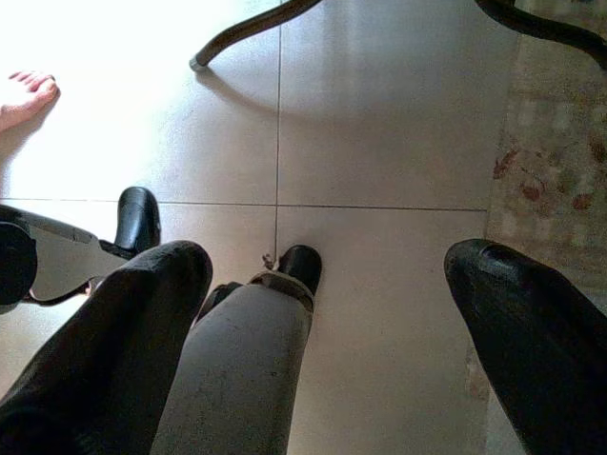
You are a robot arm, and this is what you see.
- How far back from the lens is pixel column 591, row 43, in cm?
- Approximately 52.0 cm.
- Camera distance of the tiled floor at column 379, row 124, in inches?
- Approximately 23.3 in.
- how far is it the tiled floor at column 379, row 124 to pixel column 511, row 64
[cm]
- Approximately 21.6 cm.
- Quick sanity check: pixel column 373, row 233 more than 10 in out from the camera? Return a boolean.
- True
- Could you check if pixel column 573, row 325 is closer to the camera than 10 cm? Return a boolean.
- True
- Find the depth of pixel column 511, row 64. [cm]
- Approximately 57.7 cm.
